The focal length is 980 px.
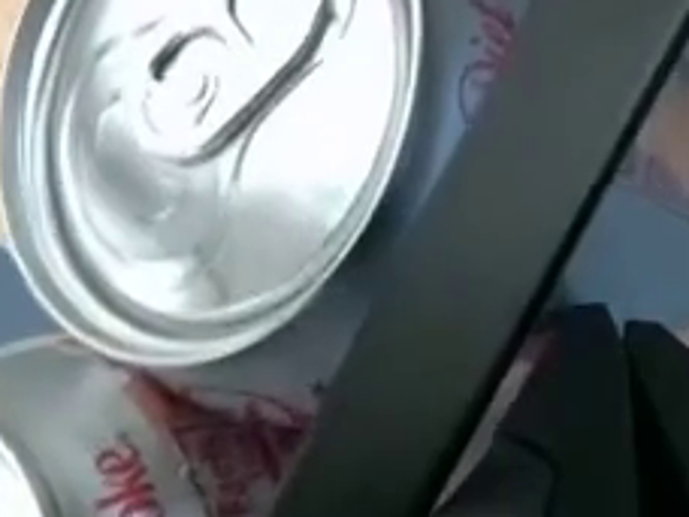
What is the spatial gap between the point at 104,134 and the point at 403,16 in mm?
37

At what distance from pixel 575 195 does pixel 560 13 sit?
1.7 centimetres

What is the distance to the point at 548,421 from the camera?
0.08 meters

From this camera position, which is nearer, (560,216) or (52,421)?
(560,216)

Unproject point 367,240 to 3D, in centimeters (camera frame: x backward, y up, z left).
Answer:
(-9.4, 0.2, -0.3)

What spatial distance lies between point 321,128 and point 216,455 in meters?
0.04

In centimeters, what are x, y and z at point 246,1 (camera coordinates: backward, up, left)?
(-10.4, 2.7, 1.0)

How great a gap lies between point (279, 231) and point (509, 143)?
25 millimetres

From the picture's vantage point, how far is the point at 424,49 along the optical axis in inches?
3.66

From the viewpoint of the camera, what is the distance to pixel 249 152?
0.10 meters

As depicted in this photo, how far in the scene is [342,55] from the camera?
97 mm

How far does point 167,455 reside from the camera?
0.363ft

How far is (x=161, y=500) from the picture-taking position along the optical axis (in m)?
0.11

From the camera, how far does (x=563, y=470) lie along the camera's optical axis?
0.07 m

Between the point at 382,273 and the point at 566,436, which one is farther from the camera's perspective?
the point at 382,273

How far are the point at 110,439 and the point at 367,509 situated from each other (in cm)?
3.2

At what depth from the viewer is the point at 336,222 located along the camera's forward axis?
0.313 ft

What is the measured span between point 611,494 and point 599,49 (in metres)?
0.04

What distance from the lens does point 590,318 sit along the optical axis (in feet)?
0.33

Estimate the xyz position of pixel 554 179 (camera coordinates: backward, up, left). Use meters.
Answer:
(-0.085, 0.007, -0.019)
